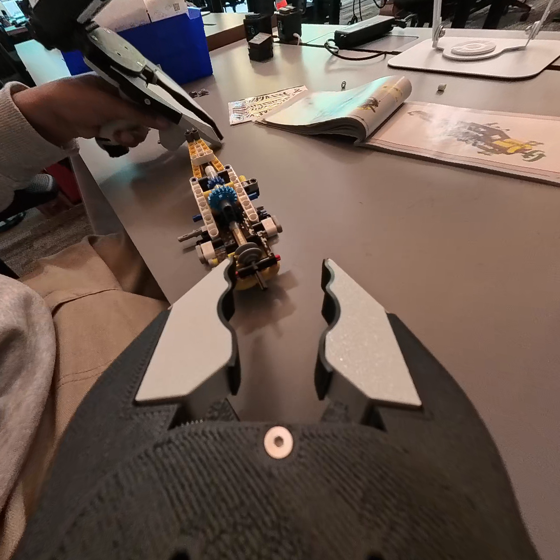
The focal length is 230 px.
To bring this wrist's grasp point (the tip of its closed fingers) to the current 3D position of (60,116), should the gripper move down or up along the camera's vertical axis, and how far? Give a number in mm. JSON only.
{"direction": "up", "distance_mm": 170}

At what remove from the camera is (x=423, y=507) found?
0.04 m

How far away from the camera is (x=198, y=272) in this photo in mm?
208

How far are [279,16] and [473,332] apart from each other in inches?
34.44

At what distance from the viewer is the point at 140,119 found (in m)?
0.28

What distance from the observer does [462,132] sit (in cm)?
26.9

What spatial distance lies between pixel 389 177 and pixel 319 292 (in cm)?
15.9

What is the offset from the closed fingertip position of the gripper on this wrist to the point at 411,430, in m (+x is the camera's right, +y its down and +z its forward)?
(0.031, 0.050, -0.097)

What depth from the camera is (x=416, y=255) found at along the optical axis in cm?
18.5

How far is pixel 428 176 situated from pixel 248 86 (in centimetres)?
43.1

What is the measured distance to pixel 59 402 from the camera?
17.1 centimetres

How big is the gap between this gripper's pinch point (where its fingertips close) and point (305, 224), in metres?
0.08

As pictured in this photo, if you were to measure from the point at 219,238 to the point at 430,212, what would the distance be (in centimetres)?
18.4

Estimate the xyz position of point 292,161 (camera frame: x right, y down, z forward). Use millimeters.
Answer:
(15, -147, 291)

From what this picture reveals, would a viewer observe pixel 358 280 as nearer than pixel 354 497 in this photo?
No

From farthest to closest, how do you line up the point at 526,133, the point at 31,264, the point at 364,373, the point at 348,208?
1. the point at 31,264
2. the point at 526,133
3. the point at 348,208
4. the point at 364,373

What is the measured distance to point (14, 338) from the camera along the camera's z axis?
6.69 inches

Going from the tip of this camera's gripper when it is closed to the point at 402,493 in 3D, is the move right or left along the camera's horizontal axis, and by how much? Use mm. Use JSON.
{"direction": "right", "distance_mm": 22}

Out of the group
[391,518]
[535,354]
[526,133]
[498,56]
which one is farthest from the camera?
[498,56]

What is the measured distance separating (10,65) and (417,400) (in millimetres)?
2180

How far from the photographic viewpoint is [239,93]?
460 mm

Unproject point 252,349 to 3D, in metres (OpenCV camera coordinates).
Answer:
(-0.019, 0.048, 0.160)

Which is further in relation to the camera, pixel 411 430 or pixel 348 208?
pixel 348 208

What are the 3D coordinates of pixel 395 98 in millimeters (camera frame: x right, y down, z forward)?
(147, -230, 298)

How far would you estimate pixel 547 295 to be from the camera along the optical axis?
152mm

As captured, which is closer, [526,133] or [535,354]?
[535,354]

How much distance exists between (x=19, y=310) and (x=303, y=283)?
0.737ft
